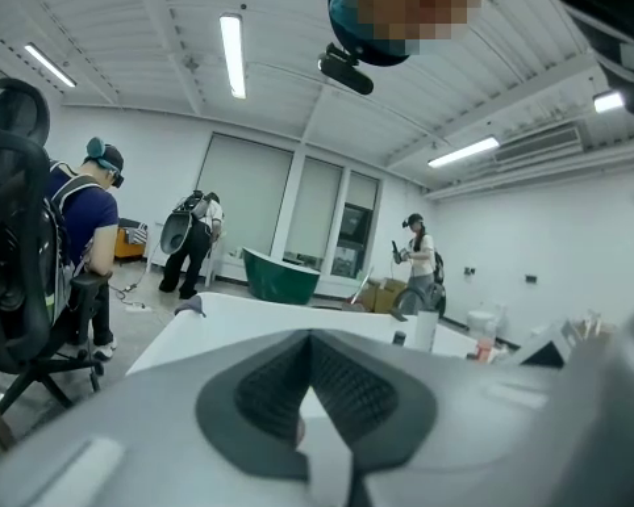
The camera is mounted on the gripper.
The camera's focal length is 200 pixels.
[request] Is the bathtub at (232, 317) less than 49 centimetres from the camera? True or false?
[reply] False
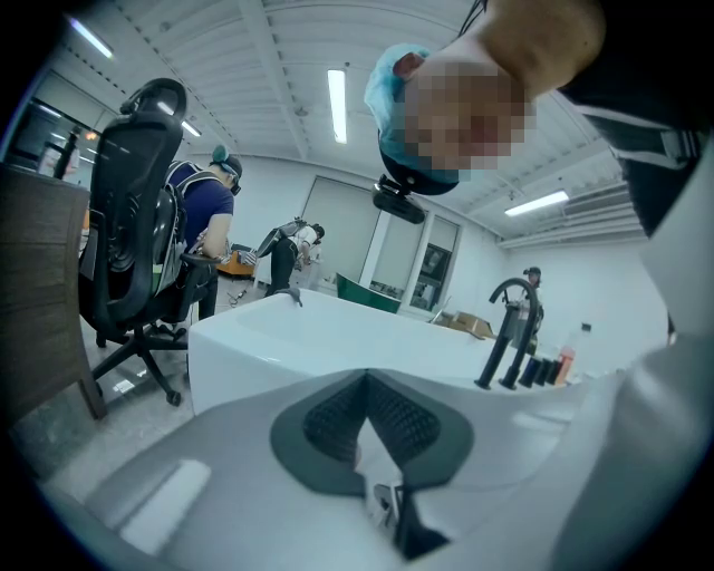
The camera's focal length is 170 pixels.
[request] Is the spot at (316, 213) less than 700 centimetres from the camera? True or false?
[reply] True
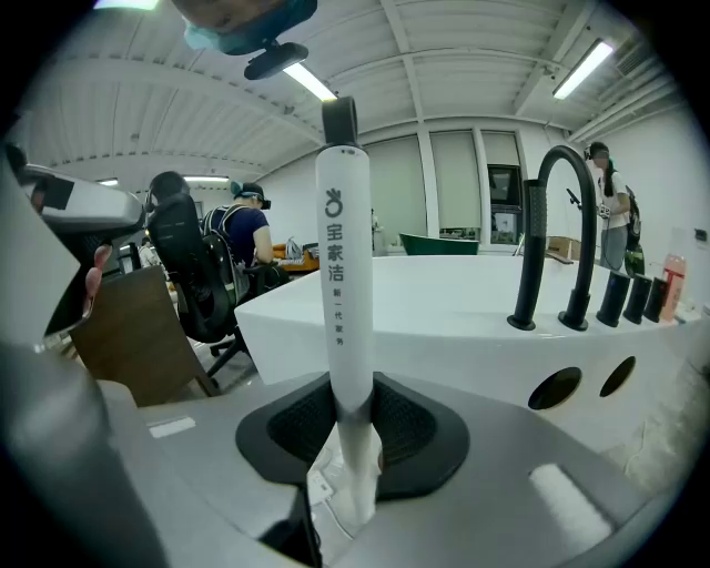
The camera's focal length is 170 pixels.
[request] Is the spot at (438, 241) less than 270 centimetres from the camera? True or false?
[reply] True
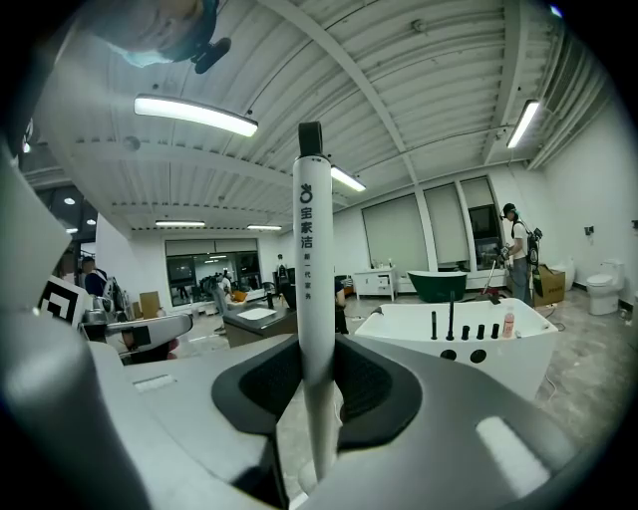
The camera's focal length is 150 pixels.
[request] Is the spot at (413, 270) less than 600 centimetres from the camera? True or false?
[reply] True
